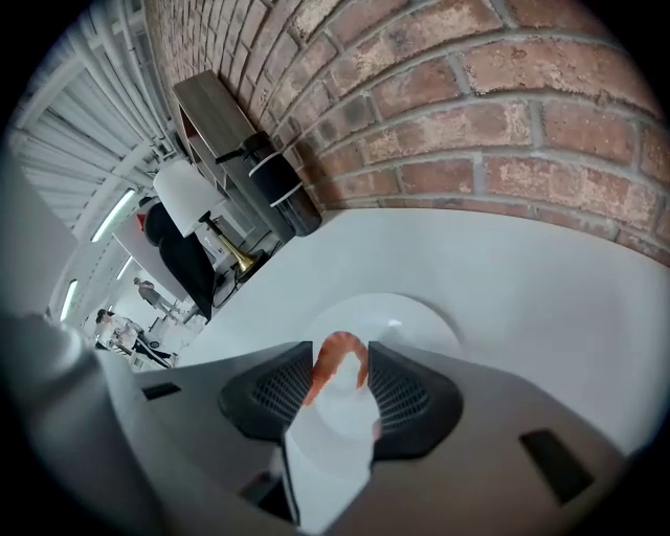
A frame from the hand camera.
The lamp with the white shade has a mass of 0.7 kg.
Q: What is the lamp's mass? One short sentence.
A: The lamp's mass is 0.7 kg.
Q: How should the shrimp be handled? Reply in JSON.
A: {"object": "shrimp", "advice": "Grip it lightly so its soft body isn't crushed."}
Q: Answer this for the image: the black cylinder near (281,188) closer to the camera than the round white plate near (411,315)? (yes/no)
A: no
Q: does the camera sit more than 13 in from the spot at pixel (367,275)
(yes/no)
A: no
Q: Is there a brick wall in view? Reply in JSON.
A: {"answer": "yes"}
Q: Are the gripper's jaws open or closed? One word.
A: Open
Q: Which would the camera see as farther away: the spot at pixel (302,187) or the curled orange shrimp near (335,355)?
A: spot at pixel (302,187)
